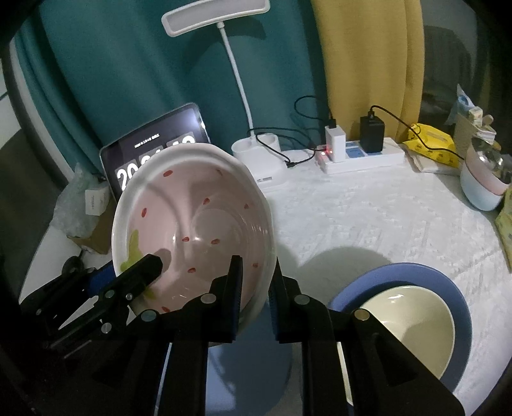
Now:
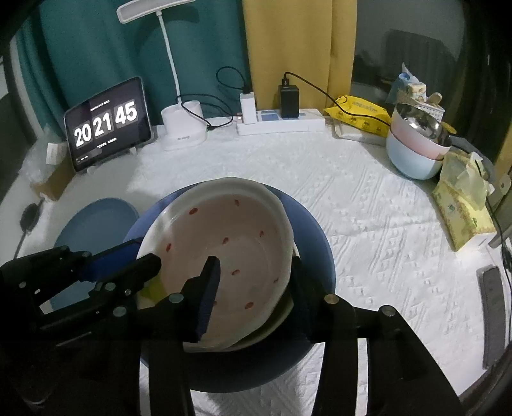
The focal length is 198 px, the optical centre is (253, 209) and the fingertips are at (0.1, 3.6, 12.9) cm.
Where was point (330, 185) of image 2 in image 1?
[428, 231]
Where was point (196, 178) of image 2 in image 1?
[302, 234]
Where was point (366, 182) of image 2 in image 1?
[452, 222]
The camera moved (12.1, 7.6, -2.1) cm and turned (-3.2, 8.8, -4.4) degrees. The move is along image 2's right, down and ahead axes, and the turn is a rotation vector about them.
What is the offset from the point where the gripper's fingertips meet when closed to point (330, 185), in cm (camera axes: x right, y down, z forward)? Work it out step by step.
In image 1: (428, 231)
Lens distortion: too large to triangulate
Depth ≈ 27.7 cm
Right of the camera ≈ 11.4 cm
Down from the camera ≈ -3.6 cm
Offset = (right, down, depth) - fingertips = (11.4, -3.6, 27.7) - (0.1, 3.6, 12.9) = (11.3, -7.2, 14.8) cm
Between the fingers? no
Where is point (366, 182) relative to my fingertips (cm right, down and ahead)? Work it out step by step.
In image 1: (452, 222)
Lens distortion: too large to triangulate
Depth ≈ 27.3 cm
Right of the camera ≈ 17.7 cm
Down from the camera ≈ -4.1 cm
Offset = (right, down, depth) - fingertips = (17.7, -4.1, 27.3) - (0.1, 3.6, 12.9) = (17.6, -7.7, 14.4) cm
Between the fingers? no
